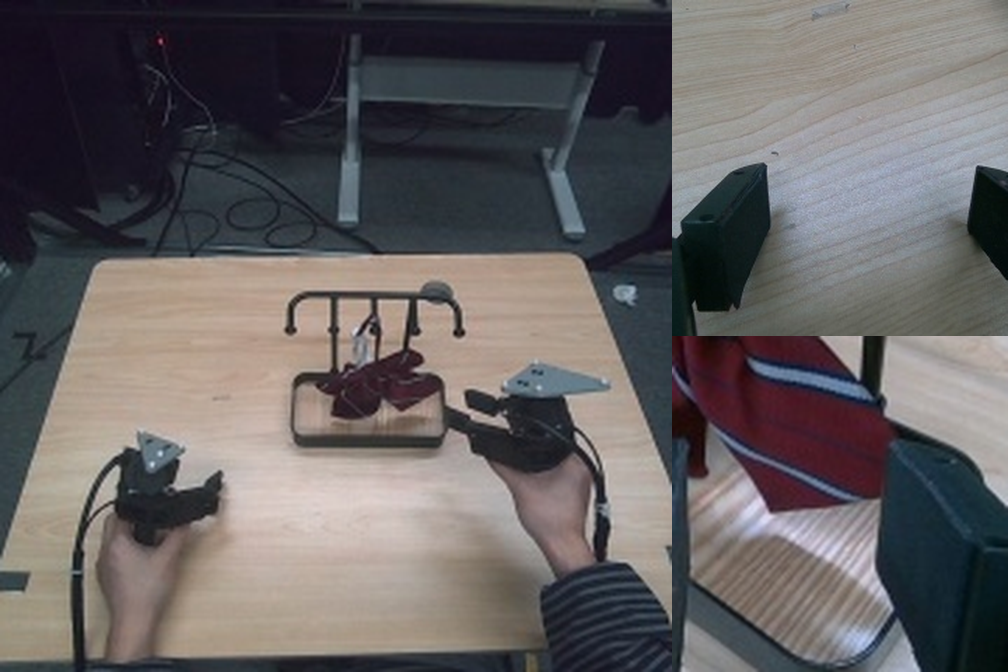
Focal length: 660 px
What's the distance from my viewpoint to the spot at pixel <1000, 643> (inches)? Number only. 3.3
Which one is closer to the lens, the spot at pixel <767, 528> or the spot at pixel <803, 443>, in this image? spot at pixel <803, 443>
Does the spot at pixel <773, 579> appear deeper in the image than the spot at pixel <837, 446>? Yes.
